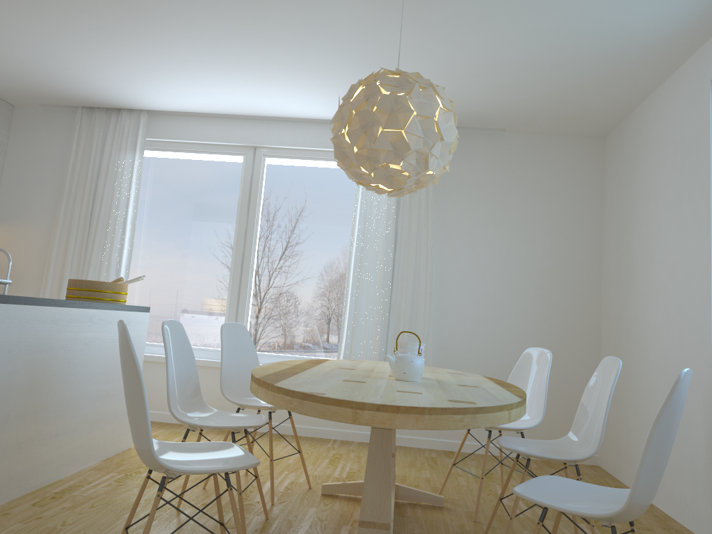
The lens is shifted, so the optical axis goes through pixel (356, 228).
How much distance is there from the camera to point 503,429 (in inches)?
131

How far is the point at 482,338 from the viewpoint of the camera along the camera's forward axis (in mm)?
5110

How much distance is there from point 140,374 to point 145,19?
2.69 meters

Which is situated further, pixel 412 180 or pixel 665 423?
pixel 412 180

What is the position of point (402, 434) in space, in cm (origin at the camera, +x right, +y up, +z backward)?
(38, -169, -504)

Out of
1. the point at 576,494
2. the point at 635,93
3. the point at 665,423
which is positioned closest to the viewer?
the point at 665,423

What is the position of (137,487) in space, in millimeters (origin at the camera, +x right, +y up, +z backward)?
(-1164, -1378, -3276)

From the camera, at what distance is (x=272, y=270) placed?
543 centimetres

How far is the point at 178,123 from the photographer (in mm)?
5623

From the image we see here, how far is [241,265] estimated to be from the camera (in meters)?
5.46

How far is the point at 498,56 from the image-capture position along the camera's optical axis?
3.92 meters

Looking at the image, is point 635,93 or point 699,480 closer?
point 699,480

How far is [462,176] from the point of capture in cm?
534

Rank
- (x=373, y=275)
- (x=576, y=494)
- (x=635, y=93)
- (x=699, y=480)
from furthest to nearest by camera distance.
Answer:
(x=373, y=275) > (x=635, y=93) > (x=699, y=480) > (x=576, y=494)

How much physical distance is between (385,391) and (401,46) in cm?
245

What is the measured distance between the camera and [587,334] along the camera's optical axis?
505 centimetres

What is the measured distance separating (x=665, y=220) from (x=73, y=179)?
482cm

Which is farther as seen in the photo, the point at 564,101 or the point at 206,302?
the point at 206,302

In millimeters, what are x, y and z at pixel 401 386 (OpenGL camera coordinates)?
(175, -609, -2359)

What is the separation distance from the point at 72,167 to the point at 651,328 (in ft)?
16.1

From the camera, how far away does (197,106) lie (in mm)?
5365

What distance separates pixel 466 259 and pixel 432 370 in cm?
193

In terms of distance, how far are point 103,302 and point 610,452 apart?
3.80 meters
